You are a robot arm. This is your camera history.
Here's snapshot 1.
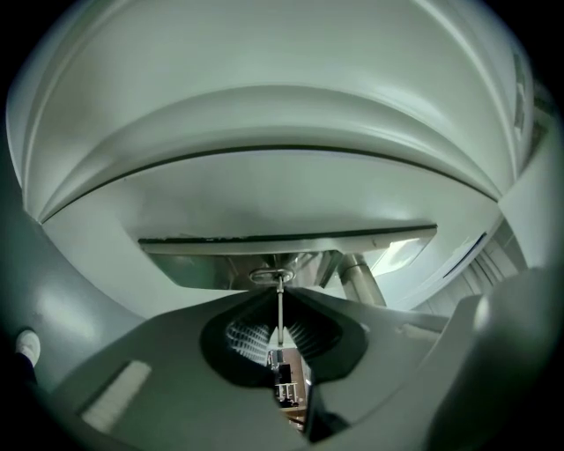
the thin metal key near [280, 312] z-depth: 0.096 m.
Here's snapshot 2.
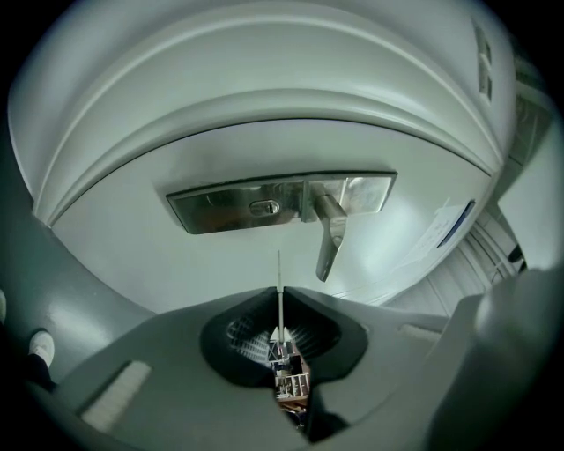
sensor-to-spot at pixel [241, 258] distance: 0.233 m.
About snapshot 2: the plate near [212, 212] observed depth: 0.157 m.
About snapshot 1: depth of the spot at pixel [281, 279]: 0.119 m.
